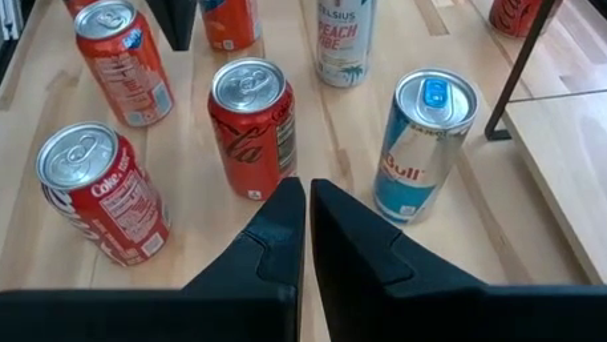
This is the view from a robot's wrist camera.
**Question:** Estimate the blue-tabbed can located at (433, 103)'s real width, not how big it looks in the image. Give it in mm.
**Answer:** 48 millimetres

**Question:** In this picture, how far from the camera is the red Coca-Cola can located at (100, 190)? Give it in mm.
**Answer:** 277 millimetres

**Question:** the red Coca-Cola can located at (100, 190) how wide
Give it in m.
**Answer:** 0.059 metres

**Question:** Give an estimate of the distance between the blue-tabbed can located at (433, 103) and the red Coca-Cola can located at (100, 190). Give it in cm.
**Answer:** 22.1 centimetres

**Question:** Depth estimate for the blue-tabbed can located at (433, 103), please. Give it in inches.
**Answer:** 10.8 inches

